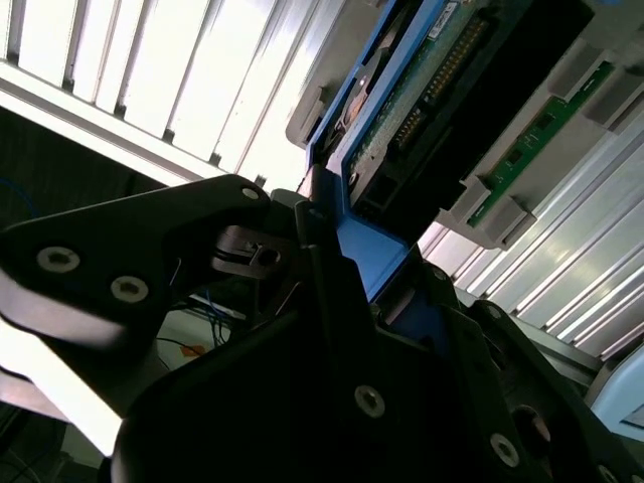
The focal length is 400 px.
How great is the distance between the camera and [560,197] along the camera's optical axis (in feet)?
1.063

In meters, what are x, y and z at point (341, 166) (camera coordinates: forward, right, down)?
(0.151, 0.008, -0.028)

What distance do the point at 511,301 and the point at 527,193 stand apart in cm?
11.9

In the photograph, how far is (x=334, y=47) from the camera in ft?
0.883

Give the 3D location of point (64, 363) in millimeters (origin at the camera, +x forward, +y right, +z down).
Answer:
(62, -40, 20)

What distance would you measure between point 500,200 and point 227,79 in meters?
0.230

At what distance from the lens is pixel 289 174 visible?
0.325 m

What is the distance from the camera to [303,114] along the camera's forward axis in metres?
0.288

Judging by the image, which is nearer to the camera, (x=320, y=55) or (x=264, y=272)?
(x=264, y=272)

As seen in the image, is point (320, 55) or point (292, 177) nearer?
point (320, 55)

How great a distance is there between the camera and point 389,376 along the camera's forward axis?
0.232 ft

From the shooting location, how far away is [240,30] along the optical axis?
10.67 inches

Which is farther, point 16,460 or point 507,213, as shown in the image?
point 16,460

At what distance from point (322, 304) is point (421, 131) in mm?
59

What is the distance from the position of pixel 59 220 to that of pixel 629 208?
397 mm

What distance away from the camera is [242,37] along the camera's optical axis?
0.273 metres

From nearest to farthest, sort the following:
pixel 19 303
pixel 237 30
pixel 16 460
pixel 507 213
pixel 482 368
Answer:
pixel 19 303 → pixel 482 368 → pixel 237 30 → pixel 507 213 → pixel 16 460

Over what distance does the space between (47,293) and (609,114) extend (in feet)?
1.066

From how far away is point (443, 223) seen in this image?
13.10 inches

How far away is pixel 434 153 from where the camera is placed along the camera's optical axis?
10.7 centimetres

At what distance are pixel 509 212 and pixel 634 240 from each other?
129 millimetres

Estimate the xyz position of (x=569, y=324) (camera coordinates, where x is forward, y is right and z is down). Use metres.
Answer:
(0.395, 0.248, 0.085)

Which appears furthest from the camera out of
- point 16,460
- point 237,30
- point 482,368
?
point 16,460
